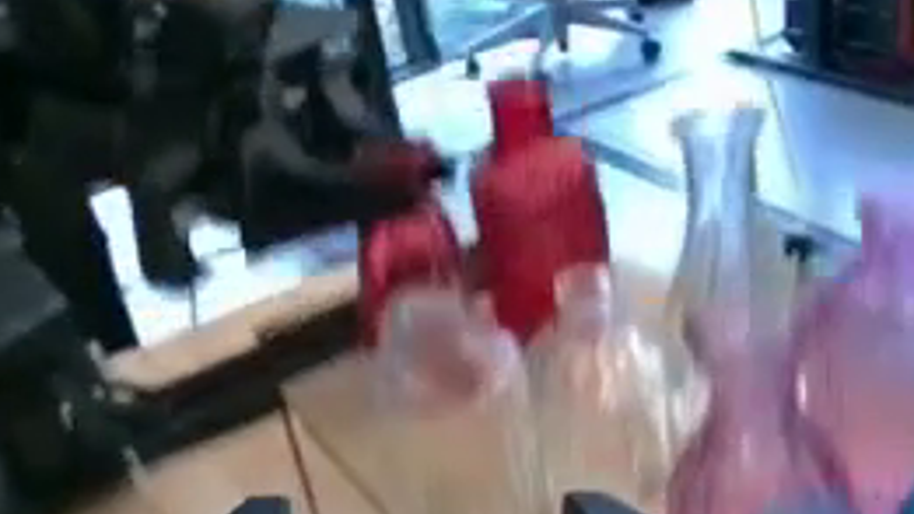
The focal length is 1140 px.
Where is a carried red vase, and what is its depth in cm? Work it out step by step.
Location: (537, 201)
Edge pixels: (477, 214), (599, 199)
Span in pixels = √((599 - 477)² + (214 - 199)²) = 123 px
Physical span ≈ 5.6 cm
Distance from the camera = focal length · physical span / span in pixels = 1140 · 5.6 / 123 = 51.9 cm
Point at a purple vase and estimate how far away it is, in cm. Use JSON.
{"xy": [905, 326], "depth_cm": 33.7}
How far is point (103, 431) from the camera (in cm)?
80.9
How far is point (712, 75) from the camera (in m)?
3.494
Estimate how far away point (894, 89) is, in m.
3.137
